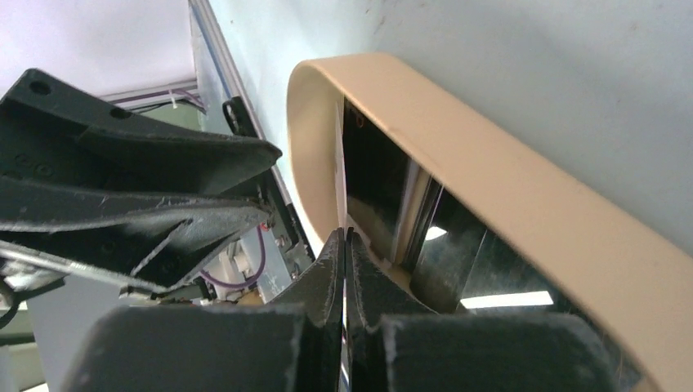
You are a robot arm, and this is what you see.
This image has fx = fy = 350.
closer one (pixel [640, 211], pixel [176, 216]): pixel [640, 211]
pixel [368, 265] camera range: 10.0 cm
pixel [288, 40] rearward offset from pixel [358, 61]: 11.7 cm
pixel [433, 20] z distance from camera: 13.9 cm
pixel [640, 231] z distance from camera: 9.0 cm
